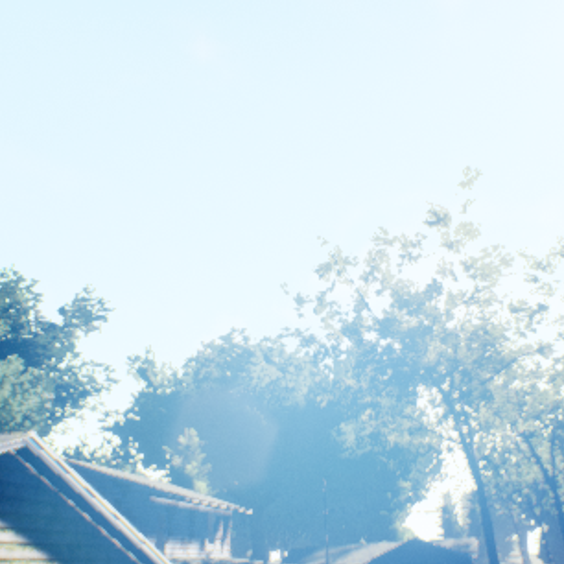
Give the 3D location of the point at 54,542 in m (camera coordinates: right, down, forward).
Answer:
(-4.16, 4.94, 11.26)

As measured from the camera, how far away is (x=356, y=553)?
6239 centimetres

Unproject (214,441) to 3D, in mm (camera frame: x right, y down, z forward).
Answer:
(-8386, 21648, 78572)

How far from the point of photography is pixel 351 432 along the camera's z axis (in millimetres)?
74674

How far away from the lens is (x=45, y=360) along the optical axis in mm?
48546

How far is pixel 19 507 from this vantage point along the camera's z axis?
1062 centimetres

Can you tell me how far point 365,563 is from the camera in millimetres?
55073

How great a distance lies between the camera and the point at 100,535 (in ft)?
41.2

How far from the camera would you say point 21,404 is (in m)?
38.3

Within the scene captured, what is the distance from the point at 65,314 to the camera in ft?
164

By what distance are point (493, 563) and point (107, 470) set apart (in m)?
21.0

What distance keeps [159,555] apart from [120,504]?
17.0 m

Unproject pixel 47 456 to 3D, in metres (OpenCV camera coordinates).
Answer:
(-4.03, 3.13, 10.71)

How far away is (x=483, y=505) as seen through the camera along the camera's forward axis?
31223 mm

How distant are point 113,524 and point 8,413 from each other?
29.2m
